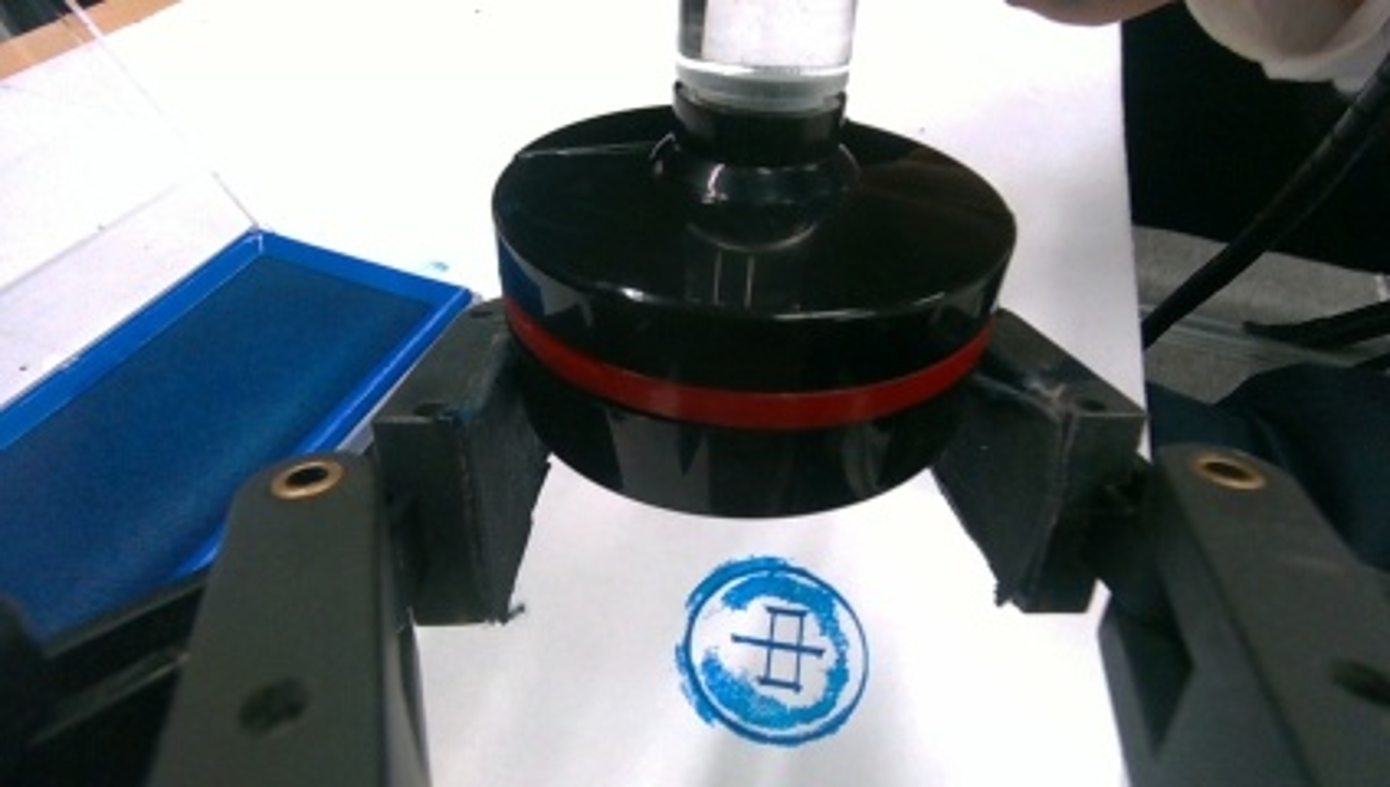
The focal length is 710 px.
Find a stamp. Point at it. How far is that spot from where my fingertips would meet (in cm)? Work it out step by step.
Where the fingertips would meet: at (726, 363), depth ≈ 10.8 cm
Stamp: at (775, 647), depth ≈ 15.7 cm
Forward = object depth − fingertip depth = 15.7 − 10.8 = 4.9 cm
Right of the fingertips ≈ 1.3 cm
Down from the fingertips ≈ 6.0 cm
Straight-line distance = √(forward² + right² + down²) = √(4.9² + 1.3² + 6.0²) = 7.9 cm
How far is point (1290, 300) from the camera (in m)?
1.146
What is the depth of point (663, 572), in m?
0.168
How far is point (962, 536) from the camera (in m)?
0.175
